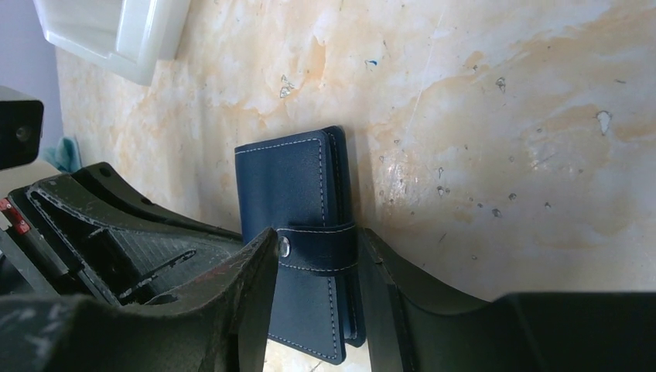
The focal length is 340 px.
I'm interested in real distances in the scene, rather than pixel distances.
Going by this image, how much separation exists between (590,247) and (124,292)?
218mm

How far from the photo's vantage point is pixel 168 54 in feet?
0.855

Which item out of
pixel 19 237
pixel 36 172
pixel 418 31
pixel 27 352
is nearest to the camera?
pixel 27 352

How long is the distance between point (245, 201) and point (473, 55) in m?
0.128

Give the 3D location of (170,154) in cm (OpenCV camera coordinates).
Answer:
(-13.9, -3.0, 29.5)

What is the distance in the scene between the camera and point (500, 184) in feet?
0.366

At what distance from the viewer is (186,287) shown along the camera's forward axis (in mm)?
85

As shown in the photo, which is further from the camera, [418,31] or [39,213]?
[39,213]

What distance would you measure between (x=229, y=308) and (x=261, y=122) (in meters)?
0.143

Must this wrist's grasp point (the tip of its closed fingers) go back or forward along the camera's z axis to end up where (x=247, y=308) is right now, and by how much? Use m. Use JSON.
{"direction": "back", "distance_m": 0.060}

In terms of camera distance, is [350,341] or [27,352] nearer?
[27,352]

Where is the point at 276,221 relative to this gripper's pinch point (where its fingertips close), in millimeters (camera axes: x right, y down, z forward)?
(-22, -4, 18)

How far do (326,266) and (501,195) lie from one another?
0.074 m

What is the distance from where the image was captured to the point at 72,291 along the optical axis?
0.597 ft

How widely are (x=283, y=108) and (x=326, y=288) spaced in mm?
98

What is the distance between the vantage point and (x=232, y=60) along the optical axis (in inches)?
8.45

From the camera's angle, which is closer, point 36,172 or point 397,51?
point 397,51

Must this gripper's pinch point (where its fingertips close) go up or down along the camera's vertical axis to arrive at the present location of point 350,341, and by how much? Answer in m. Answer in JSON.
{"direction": "down", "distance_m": 0.049}

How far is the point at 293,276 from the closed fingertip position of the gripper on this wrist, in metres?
0.027

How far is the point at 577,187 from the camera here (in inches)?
3.83

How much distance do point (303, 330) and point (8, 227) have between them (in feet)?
0.528

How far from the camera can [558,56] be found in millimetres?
98

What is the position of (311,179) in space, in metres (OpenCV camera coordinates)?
(-0.008, -0.004, 0.149)

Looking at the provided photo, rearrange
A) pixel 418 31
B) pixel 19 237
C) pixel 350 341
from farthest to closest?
1. pixel 19 237
2. pixel 350 341
3. pixel 418 31

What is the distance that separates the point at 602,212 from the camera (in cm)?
9.4

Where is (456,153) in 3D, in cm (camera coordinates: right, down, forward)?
(4.6, -1.2, 12.1)

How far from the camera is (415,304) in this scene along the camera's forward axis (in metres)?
0.068
